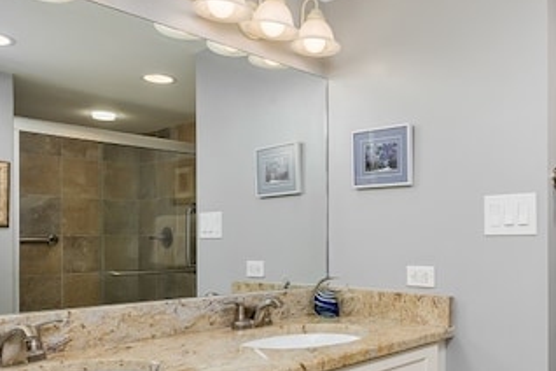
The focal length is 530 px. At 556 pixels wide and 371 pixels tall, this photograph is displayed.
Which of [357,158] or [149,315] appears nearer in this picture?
[149,315]

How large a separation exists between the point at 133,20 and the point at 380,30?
0.88 m

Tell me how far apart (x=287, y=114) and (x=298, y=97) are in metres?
0.09

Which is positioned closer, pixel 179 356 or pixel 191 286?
pixel 179 356

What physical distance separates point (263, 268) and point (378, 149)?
648mm

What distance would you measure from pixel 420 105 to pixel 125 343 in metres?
1.26

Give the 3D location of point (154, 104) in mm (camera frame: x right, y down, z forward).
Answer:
(-389, -259, 1910)

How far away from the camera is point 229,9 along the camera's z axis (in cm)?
185

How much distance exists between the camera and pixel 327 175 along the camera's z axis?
2.21 m

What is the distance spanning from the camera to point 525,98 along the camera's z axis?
5.26ft

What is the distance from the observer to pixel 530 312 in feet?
4.96

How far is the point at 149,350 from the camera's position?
59.4 inches

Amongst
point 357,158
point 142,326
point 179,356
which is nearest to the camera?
point 179,356

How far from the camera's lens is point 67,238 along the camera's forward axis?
166 cm

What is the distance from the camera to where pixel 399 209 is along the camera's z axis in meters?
1.93

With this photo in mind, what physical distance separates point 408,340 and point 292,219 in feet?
2.60

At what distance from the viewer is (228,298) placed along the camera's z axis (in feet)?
6.35

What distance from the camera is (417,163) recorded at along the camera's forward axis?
1.89m

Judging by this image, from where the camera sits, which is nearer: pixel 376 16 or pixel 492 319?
pixel 492 319

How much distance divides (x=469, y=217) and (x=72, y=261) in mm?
1234

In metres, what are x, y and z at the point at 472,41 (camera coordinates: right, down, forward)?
(0.66, -0.49, 1.77)

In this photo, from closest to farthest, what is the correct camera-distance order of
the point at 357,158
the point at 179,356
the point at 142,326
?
the point at 179,356
the point at 142,326
the point at 357,158

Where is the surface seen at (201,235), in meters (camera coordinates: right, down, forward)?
(-0.26, 0.18, 1.95)
